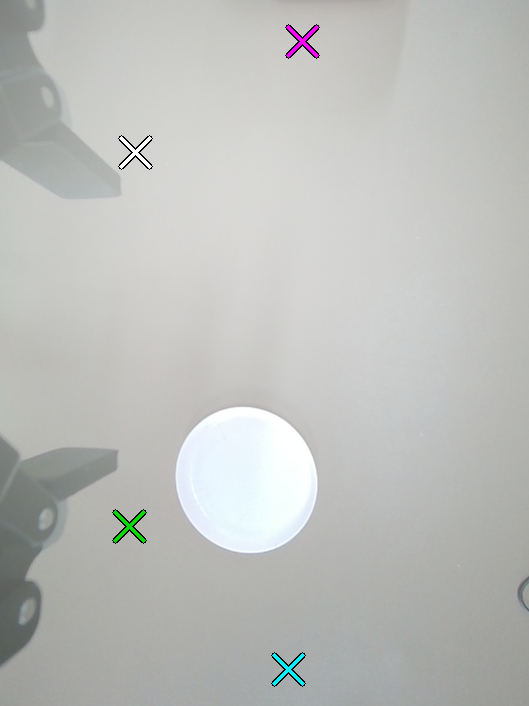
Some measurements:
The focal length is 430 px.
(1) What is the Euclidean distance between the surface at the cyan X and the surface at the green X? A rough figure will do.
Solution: roughly 279 mm
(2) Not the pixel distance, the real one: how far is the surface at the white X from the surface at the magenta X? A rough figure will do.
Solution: roughly 269 mm
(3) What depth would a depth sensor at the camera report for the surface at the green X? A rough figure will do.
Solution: roughly 592 mm
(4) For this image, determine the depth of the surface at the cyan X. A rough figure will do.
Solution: roughly 547 mm
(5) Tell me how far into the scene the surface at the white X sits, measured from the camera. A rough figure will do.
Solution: roughly 599 mm
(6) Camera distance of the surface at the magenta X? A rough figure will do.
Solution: roughly 555 mm
